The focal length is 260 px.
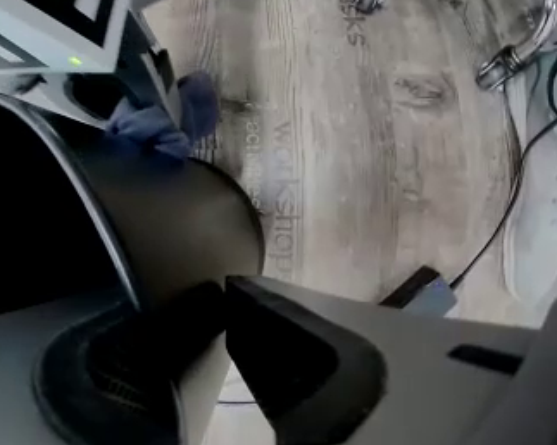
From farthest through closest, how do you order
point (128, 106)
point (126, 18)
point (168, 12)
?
point (168, 12)
point (128, 106)
point (126, 18)

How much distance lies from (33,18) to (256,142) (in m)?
0.267

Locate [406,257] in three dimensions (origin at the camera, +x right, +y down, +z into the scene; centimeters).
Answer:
(14.9, 4.5, 31.5)

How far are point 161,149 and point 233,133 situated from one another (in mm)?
152

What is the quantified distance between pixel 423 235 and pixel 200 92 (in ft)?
0.970

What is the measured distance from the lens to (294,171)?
0.302 metres

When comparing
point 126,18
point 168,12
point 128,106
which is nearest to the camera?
point 126,18

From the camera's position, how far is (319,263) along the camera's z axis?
12.41 inches

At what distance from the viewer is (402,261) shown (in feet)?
1.034

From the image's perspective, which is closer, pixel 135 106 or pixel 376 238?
pixel 135 106

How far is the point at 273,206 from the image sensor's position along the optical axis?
307mm

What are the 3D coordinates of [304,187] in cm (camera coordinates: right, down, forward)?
(3.0, -4.0, 30.4)

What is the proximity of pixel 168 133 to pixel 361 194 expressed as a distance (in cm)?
22.6

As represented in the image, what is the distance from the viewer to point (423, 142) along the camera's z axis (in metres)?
0.298

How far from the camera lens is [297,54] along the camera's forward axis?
28.2 centimetres

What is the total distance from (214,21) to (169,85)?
216 mm

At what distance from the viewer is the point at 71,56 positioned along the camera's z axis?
0.058 m

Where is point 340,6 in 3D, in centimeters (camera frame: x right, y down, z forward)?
(10.0, -27.1, 27.2)

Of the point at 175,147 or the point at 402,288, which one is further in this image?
the point at 402,288

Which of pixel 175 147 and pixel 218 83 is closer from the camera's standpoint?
pixel 175 147

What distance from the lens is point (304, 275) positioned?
0.317 meters

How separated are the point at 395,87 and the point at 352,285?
0.778 ft

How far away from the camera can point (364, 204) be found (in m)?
0.307
